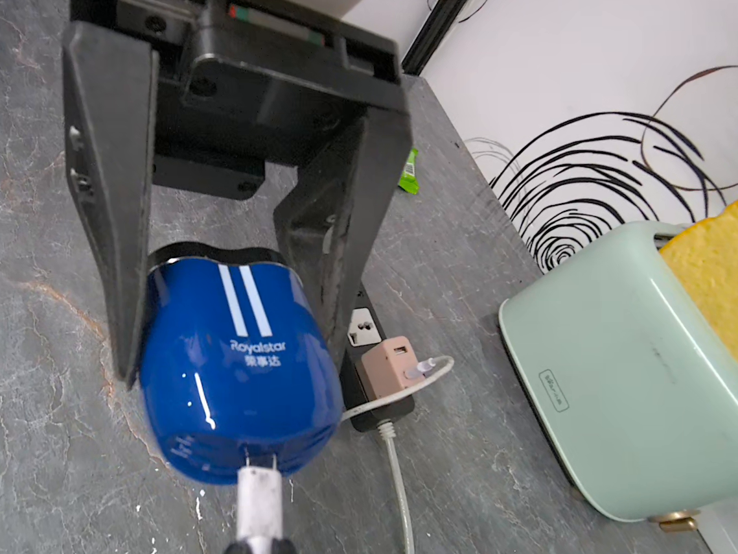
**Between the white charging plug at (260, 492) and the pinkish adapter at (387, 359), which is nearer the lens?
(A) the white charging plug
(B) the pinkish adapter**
A

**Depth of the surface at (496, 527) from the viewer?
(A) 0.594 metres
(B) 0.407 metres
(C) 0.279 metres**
B

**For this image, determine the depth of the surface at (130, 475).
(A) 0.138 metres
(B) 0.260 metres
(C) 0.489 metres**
B

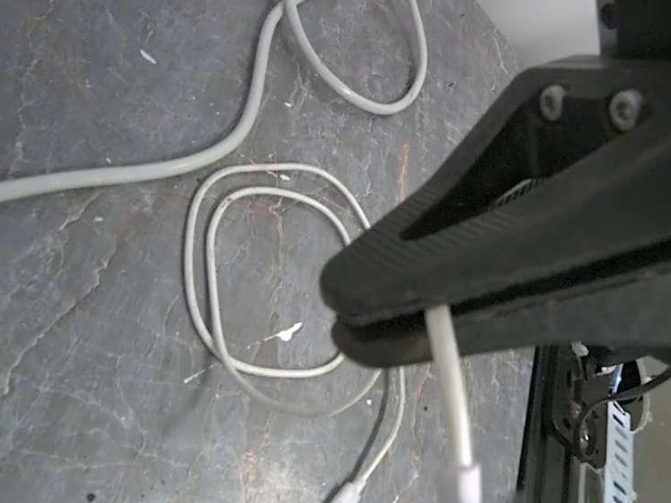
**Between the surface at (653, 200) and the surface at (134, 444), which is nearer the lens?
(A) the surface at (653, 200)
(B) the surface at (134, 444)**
A

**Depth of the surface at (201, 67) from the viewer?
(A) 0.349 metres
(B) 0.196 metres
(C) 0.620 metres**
A

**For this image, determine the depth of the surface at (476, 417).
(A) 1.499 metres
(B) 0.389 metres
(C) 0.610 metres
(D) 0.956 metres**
B

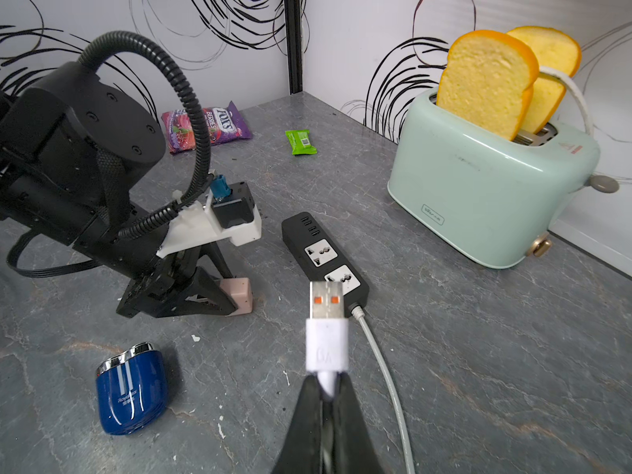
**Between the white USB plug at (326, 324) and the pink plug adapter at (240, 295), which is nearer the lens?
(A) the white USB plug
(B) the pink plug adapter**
A

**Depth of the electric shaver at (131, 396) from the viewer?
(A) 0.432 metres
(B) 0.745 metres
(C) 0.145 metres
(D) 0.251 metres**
D

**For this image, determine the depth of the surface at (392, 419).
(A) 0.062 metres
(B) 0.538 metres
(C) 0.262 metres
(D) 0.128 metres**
C

